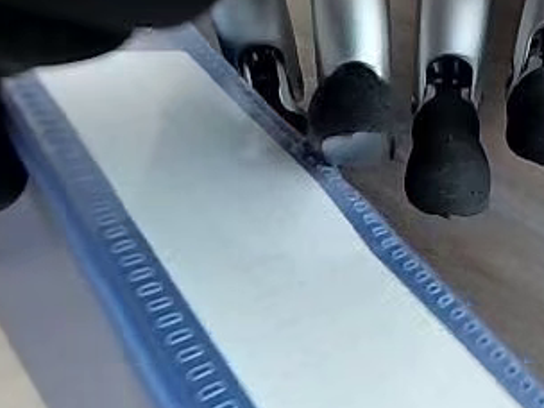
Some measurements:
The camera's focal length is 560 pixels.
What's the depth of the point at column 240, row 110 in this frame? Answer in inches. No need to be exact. approx. 4 inches
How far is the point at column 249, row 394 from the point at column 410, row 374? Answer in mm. approx. 24 millimeters
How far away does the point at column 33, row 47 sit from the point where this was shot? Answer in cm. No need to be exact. approx. 7 centimeters
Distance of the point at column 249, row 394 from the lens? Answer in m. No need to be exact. approx. 0.08 meters
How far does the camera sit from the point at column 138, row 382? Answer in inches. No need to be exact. approx. 3 inches
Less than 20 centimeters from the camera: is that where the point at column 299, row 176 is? yep
